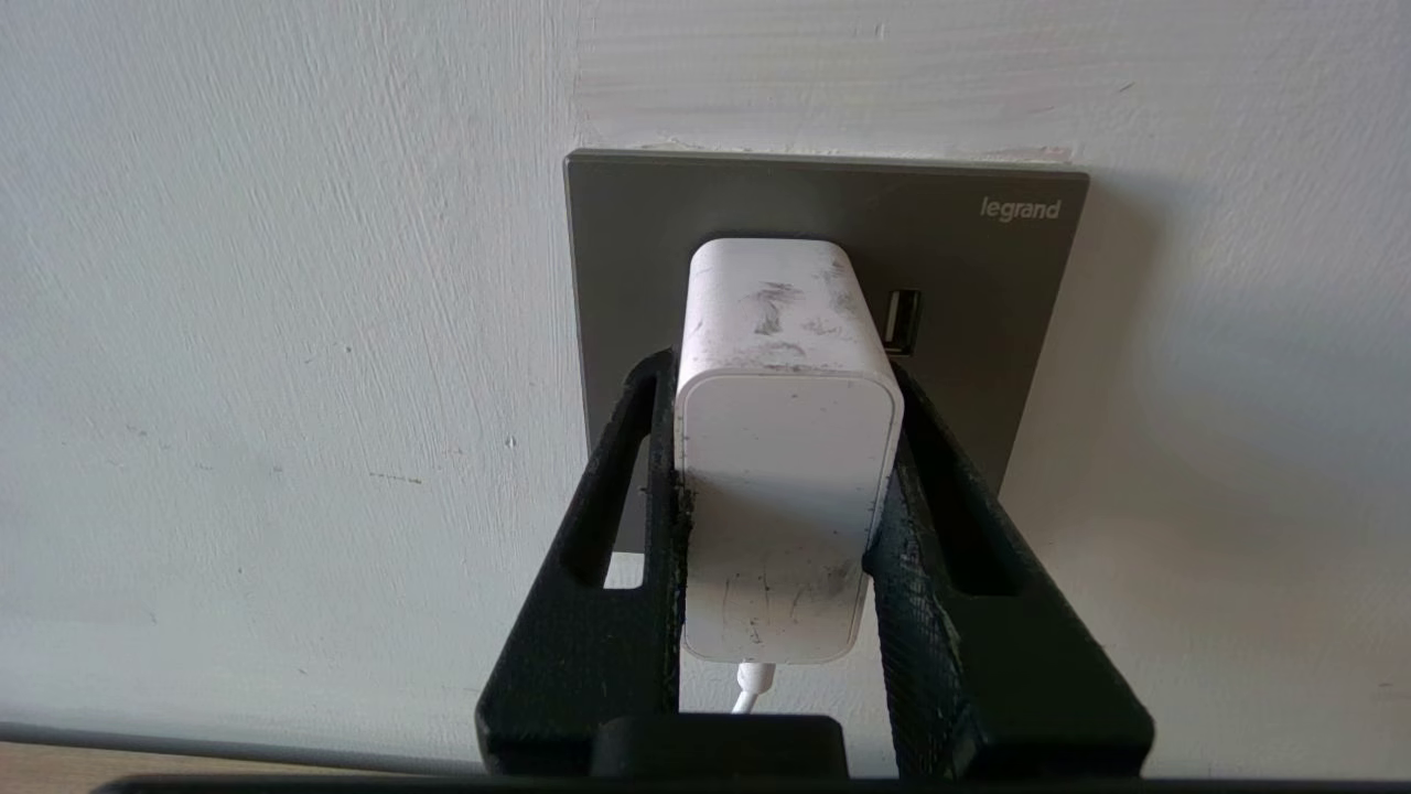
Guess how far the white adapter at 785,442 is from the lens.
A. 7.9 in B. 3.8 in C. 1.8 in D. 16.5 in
B. 3.8 in
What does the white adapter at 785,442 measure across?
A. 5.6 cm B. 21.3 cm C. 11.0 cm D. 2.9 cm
D. 2.9 cm
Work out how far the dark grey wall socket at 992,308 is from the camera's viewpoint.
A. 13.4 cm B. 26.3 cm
A. 13.4 cm
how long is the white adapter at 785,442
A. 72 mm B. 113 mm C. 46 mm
A. 72 mm
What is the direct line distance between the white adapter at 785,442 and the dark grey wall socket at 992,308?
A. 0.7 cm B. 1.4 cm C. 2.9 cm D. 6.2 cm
D. 6.2 cm
